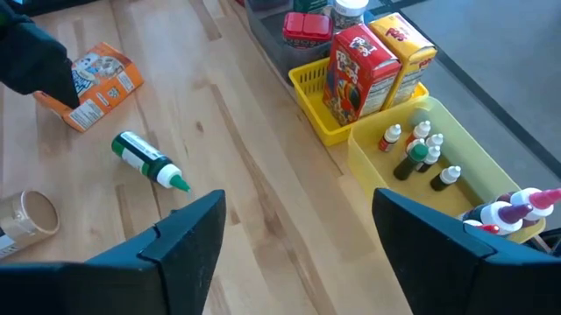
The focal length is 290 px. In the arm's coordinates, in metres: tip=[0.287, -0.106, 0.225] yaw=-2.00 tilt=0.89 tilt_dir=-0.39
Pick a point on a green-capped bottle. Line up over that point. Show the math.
Green-capped bottle: pixel (131, 148)
Going straight down, the gripper lands at: (297, 280)
Offset right in the picture ~ -0.201 m
Offset up in the picture ~ 0.146 m
Picture right, in the arm's axes = (cos(yaw), sin(yaw)) = (cos(-2.00), sin(-2.00)) = (-0.416, -0.909)
Picture up, in the arm's axes = (-sin(yaw), cos(yaw)) = (0.909, -0.416)
Move = offset right * picture right + offset up * picture up = -0.201 * (-0.416, -0.909) + 0.146 * (0.909, -0.416) = (0.216, 0.122) m
New position = tip + move = (0.287, -0.106) + (0.216, 0.122) = (0.503, 0.016) m
Distance to move = sqrt(0.216**2 + 0.122**2) = 0.248 m
Lined up before the move (within 0.02 m)? 0.248 >= 0.02, so no
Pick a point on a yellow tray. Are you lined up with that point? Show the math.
Yellow tray: pixel (308, 75)
Going straight down, the gripper lands at: (297, 280)
Offset right in the picture ~ 0.022 m
Offset up in the picture ~ 0.259 m
Picture right, in the arm's axes = (cos(yaw), sin(yaw)) = (cos(-2.00), sin(-2.00)) = (-0.416, -0.909)
Picture up, in the arm's axes = (-sin(yaw), cos(yaw)) = (0.909, -0.416)
Move = offset right * picture right + offset up * picture up = 0.022 * (-0.416, -0.909) + 0.259 * (0.909, -0.416) = (0.226, -0.128) m
New position = tip + move = (0.287, -0.106) + (0.226, -0.128) = (0.513, -0.234) m
Distance to move = sqrt(0.226**2 + (-0.128)**2) = 0.260 m
Lined up (within 0.02 m)? 0.260 >= 0.02, so no
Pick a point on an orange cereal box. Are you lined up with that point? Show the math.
Orange cereal box: pixel (106, 74)
Going straight down, the gripper lands at: (297, 280)
Offset right in the picture ~ -0.261 m
Offset up in the picture ~ 0.259 m
Picture right, in the arm's axes = (cos(yaw), sin(yaw)) = (cos(-2.00), sin(-2.00)) = (-0.416, -0.909)
Picture up, in the arm's axes = (-sin(yaw), cos(yaw)) = (0.909, -0.416)
Move = offset right * picture right + offset up * picture up = -0.261 * (-0.416, -0.909) + 0.259 * (0.909, -0.416) = (0.344, 0.130) m
New position = tip + move = (0.287, -0.106) + (0.344, 0.130) = (0.631, 0.024) m
Distance to move = sqrt(0.344**2 + 0.130**2) = 0.368 m
Lined up (within 0.02 m)? 0.368 >= 0.02, so no
